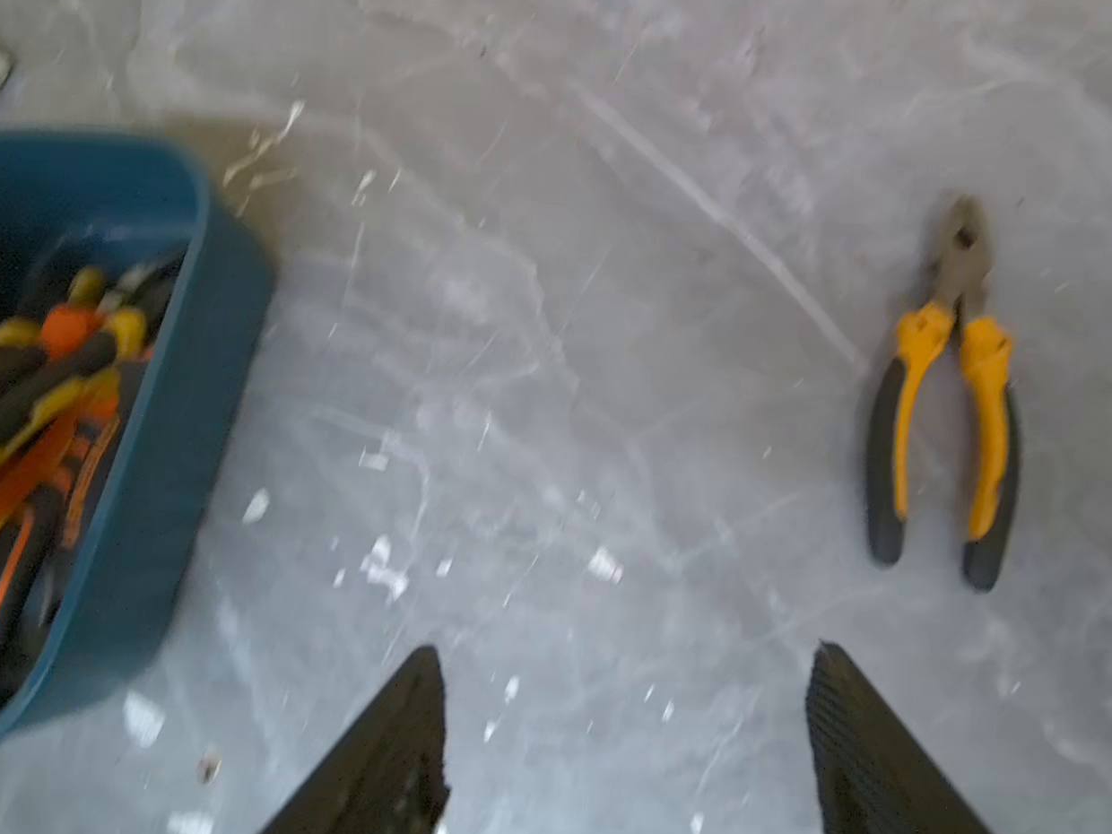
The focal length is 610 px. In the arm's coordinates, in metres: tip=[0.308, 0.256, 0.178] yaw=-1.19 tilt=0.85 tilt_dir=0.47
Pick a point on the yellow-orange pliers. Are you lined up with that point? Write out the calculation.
Yellow-orange pliers: at (963, 256)
Spot straight below the gripper: (657, 625)
Offset right in the image ~ 0.146 m
Offset up in the image ~ 0.149 m
Image right, in the arm's axes = (cos(yaw), sin(yaw)) = (cos(-1.19), sin(-1.19)) = (0.372, -0.928)
Image up, in the arm's axes = (-sin(yaw), cos(yaw)) = (0.928, 0.372)
Move = offset right * image right + offset up * image up = 0.146 * (0.372, -0.928) + 0.149 * (0.928, 0.372) = (0.193, -0.080) m
Target = tip + move = (0.308, 0.256) + (0.193, -0.080) = (0.501, 0.176) m
Distance to move = sqrt(0.193**2 + (-0.080)**2) = 0.209 m
Lined up (within 0.02 m)? 0.209 >= 0.02, so no
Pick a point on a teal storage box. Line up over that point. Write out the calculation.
Teal storage box: at (60, 197)
Spot straight below the gripper: (657, 625)
Offset right in the image ~ -0.302 m
Offset up in the image ~ 0.187 m
Image right, in the arm's axes = (cos(yaw), sin(yaw)) = (cos(-1.19), sin(-1.19)) = (0.372, -0.928)
Image up, in the arm's axes = (-sin(yaw), cos(yaw)) = (0.928, 0.372)
Move = offset right * image right + offset up * image up = -0.302 * (0.372, -0.928) + 0.187 * (0.928, 0.372) = (0.061, 0.350) m
Target = tip + move = (0.308, 0.256) + (0.061, 0.350) = (0.369, 0.606) m
Distance to move = sqrt(0.061**2 + 0.350**2) = 0.355 m
Already lined up (within 0.02 m)? 0.355 >= 0.02, so no
